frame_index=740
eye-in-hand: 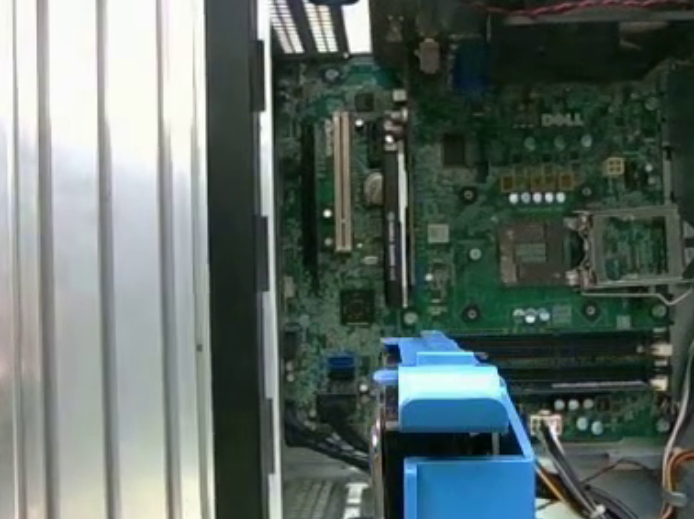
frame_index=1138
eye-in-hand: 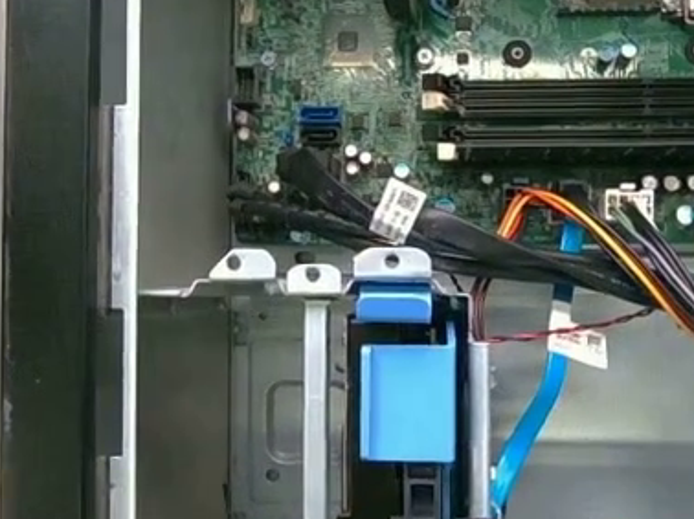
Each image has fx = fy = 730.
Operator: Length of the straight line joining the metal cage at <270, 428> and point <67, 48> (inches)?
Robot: 8.0
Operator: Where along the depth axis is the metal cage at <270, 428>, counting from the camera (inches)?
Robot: 12.6
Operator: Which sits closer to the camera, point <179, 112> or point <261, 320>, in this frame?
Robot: point <179, 112>
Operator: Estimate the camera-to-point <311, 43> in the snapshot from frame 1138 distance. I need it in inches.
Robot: 12.3
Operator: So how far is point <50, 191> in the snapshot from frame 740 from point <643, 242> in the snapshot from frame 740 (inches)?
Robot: 15.2
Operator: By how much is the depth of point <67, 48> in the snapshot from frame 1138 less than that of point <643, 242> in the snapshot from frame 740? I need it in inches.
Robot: 11.4
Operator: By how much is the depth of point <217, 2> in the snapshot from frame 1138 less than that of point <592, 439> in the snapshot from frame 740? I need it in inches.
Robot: 6.1
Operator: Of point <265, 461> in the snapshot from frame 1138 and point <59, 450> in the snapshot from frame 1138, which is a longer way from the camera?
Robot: point <265, 461> in the snapshot from frame 1138
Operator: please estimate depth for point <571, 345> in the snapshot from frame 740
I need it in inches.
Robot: 17.4
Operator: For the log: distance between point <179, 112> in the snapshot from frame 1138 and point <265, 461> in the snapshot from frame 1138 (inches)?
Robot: 6.3
